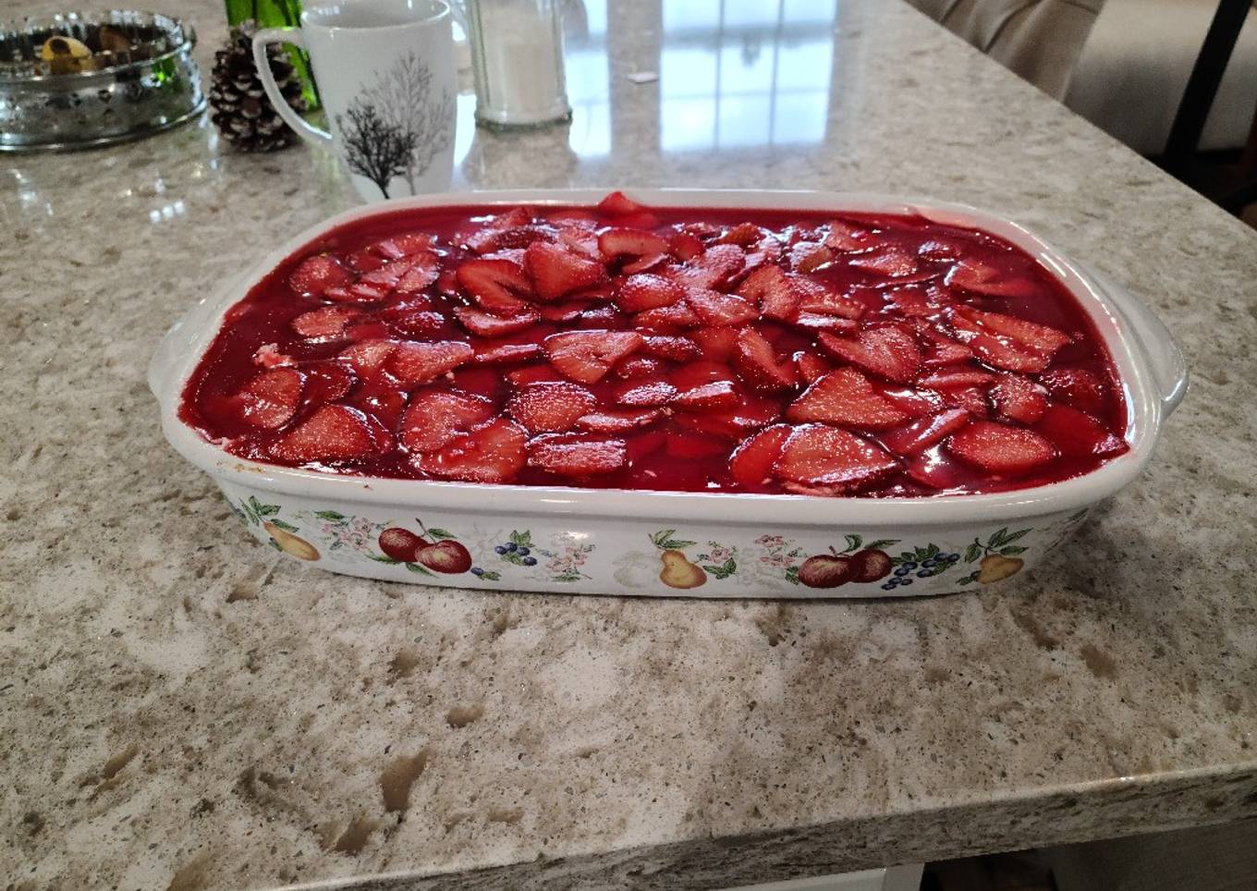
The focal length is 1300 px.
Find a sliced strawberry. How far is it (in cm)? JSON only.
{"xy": [846, 402], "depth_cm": 45.7}
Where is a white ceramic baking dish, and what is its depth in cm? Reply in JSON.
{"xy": [677, 520], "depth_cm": 40.6}
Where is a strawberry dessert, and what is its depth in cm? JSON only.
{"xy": [663, 359], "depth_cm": 48.6}
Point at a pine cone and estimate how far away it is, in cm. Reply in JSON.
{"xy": [249, 94], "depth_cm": 76.1}
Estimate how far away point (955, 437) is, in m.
0.441
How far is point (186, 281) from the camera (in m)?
0.640
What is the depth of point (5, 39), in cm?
80.4
